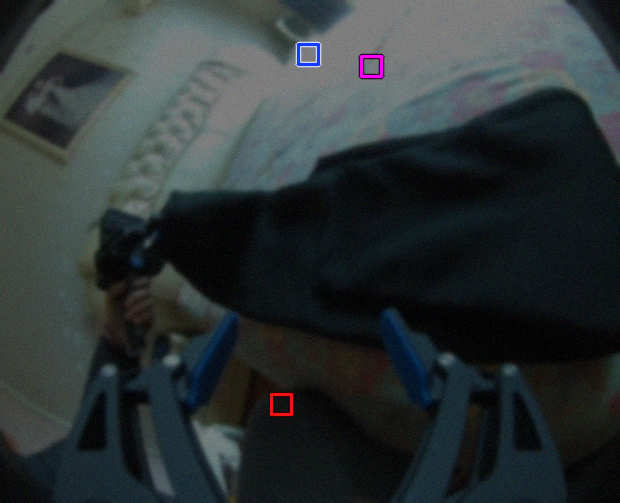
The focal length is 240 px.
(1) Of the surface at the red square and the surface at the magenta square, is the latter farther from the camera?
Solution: yep
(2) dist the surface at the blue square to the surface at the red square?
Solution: 1577 mm
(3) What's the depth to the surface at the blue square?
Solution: 1053 mm
